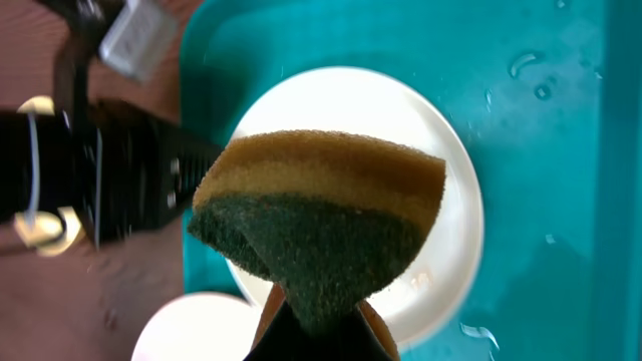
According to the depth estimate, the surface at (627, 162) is 6 in from the camera.
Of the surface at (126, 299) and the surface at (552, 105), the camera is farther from the surface at (126, 299).
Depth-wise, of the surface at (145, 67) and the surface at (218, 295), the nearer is the surface at (145, 67).
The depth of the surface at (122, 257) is 14 in.
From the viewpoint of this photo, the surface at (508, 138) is 7 in away.
